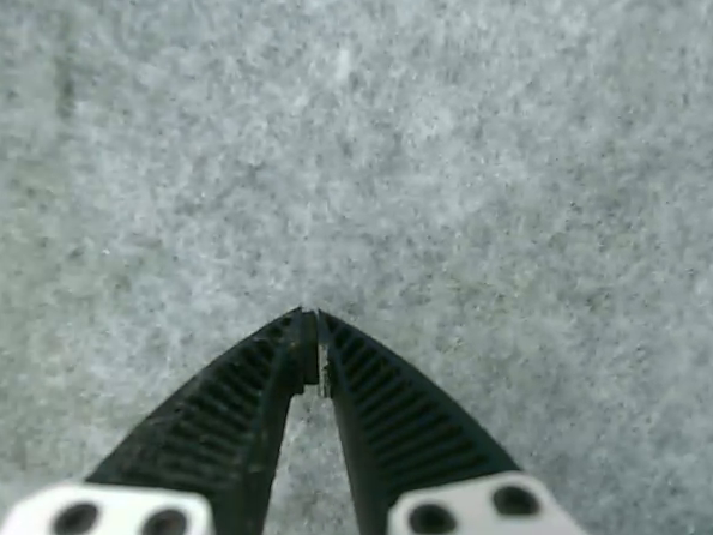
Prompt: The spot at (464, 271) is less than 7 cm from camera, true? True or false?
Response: False

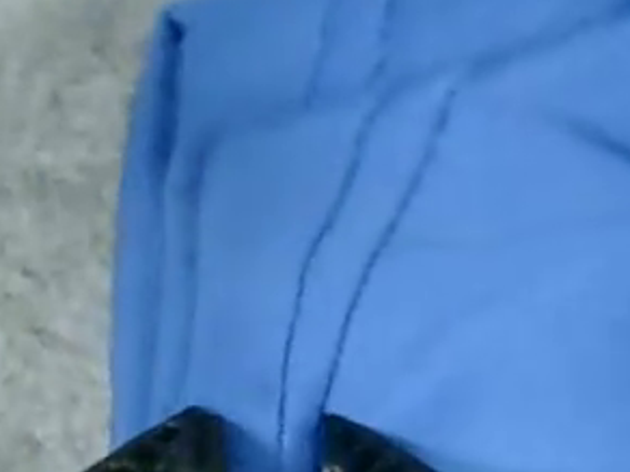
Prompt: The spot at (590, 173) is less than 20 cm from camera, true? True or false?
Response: True

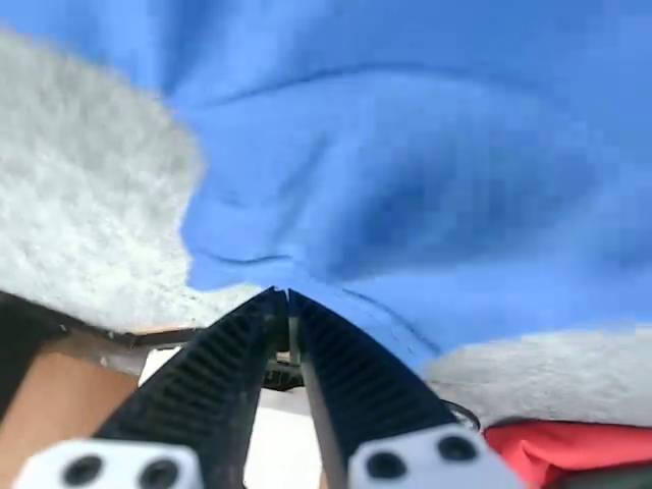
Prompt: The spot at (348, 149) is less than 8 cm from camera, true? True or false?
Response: False

